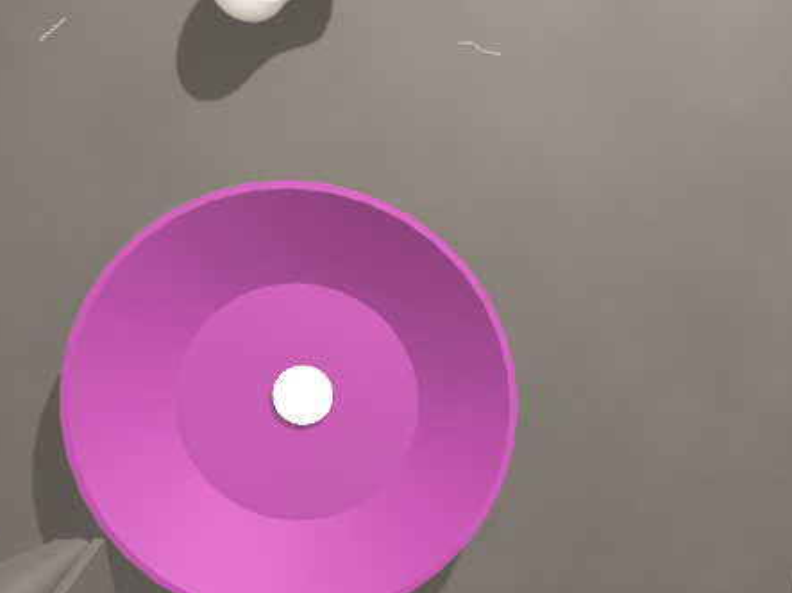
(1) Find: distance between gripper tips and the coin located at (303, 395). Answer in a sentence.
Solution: The gap is 25.0 centimeters.
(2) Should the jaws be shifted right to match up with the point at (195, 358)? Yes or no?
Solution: no
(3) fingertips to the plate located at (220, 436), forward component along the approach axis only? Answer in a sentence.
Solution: It's 23.0 centimeters.
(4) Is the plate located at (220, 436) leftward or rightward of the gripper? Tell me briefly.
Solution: Easy: left.
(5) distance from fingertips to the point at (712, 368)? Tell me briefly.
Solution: 29.3 centimeters, roughly.
